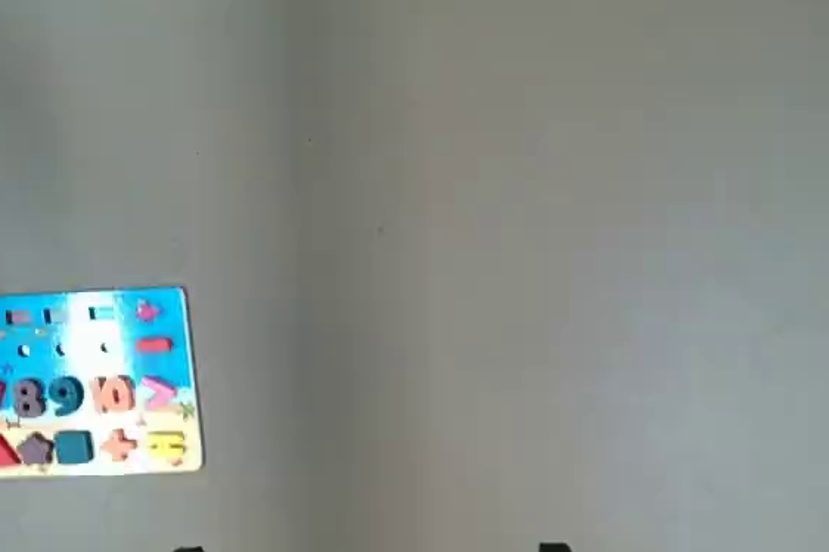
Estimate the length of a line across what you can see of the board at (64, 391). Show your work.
Actual size: about 18.1 cm
Edge pixels: (60, 292), (69, 476)
Apparent size = sqrt((69 - 60)^2 + (476 - 292)^2) = 184 px
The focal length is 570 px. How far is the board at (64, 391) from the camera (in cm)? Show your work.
Distance from the camera = focal length * actual size / apparent size = 570 * 18.1 / 184 = 56.1 cm
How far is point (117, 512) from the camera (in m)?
0.57
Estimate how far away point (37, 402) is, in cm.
54.6
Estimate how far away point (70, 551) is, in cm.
57.8
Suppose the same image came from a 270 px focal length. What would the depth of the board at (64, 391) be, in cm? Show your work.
Distance from the camera = focal length * actual size / apparent size = 270 * 18.1 / 184 = 26.6 cm
